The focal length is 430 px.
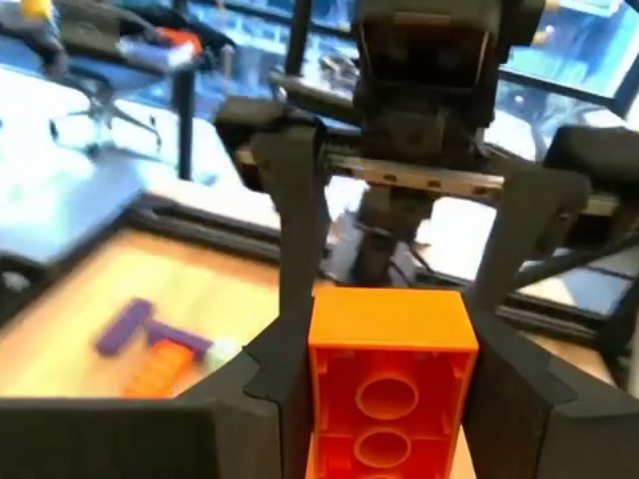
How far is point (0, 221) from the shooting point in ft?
6.73

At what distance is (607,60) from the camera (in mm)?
2770

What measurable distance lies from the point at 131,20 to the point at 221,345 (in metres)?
1.69

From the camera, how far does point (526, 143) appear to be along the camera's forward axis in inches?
43.50

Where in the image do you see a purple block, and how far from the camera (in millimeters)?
(125, 326), 473 millimeters

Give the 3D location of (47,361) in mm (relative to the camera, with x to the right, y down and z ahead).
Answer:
(-266, 120, 436)

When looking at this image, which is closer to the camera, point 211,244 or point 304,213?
point 304,213

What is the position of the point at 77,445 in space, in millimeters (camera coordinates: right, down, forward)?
(-20, 17, 37)

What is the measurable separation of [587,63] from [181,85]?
262.7cm

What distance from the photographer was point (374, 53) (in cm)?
17.6

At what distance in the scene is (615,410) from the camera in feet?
0.17

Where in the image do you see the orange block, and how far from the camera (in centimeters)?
[392,383], 8.2 centimeters

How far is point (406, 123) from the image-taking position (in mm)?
193

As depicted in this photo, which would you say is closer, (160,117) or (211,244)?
(211,244)

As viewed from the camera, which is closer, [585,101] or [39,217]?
[39,217]

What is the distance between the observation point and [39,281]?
501 millimetres

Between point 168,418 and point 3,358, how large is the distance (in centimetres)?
50.0

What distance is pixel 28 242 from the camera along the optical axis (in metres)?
1.96

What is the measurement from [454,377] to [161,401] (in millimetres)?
59
